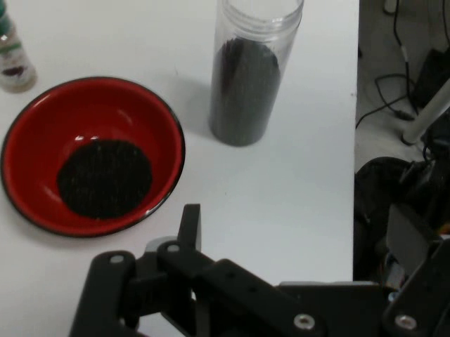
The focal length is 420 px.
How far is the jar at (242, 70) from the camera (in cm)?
36.0
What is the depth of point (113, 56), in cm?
48.6
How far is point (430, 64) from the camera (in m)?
1.177
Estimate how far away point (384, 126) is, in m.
1.121
